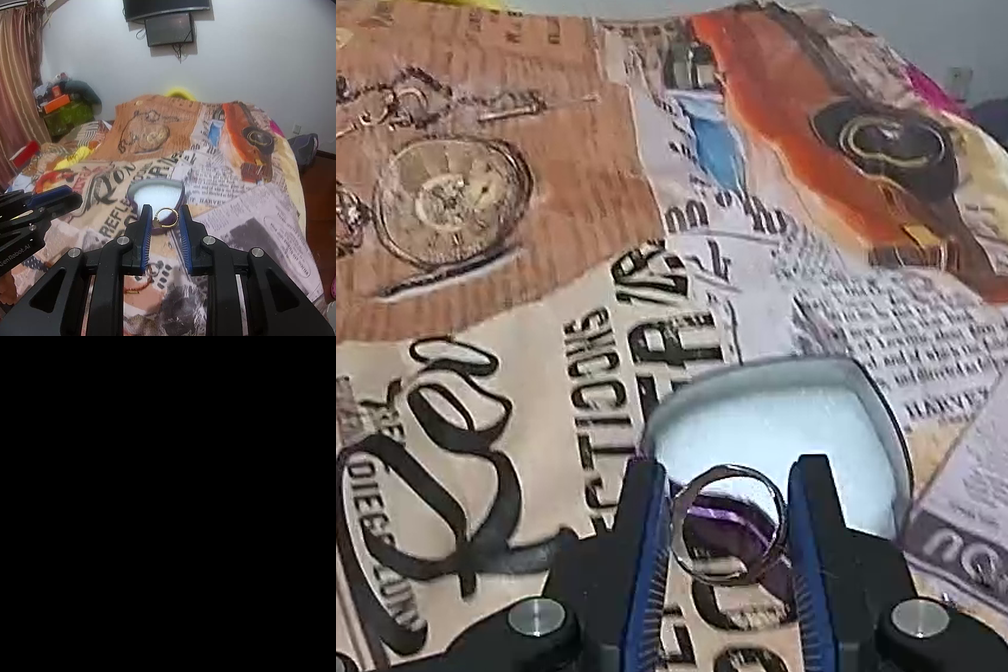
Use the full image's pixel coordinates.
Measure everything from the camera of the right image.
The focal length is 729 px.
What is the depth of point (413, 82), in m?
0.57
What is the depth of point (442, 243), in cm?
51.3
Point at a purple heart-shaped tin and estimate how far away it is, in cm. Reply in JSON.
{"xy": [838, 428], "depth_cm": 28.2}
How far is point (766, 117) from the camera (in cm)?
72.0
